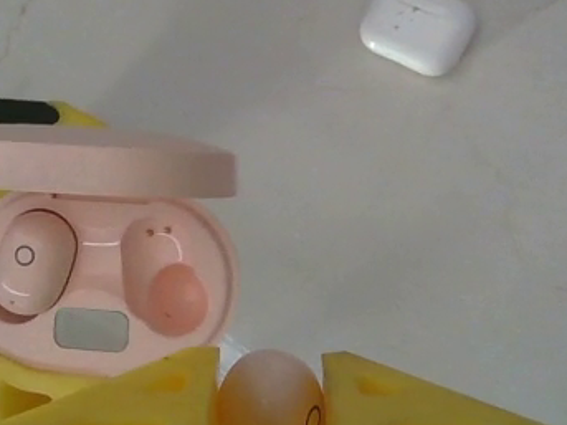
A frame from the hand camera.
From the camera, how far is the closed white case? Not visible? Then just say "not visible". Approximately 0.344 metres
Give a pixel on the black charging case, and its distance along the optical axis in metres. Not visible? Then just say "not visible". not visible
